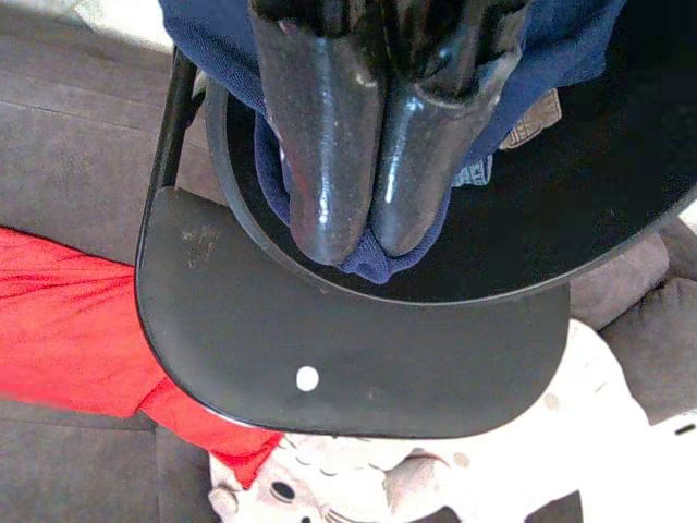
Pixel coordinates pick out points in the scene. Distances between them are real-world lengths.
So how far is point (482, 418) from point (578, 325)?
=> 43.5 centimetres
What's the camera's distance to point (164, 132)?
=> 36.5 centimetres
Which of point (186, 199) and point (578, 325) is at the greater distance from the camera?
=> Point (578, 325)
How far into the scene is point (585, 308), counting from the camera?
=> 75.3 centimetres
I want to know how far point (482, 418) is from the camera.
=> 38.9 centimetres
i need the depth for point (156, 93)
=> 58.5 centimetres
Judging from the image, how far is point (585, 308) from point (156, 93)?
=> 75.8 centimetres
